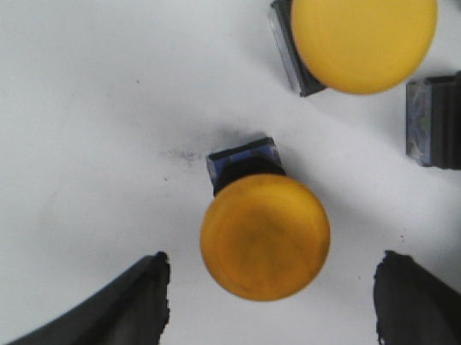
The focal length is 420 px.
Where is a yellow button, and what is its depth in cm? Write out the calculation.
Position in the image: (266, 226)
Edges: (200, 237), (329, 237)
Apparent span = 329 - 200 = 129 px
Actual span ≈ 3.7 cm
Distance from the camera = focal length · actual span / apparent span = 420 · 3.7 / 129 = 12.0 cm
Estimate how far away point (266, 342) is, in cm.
21.4
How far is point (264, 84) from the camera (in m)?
0.18
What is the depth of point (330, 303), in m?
0.21
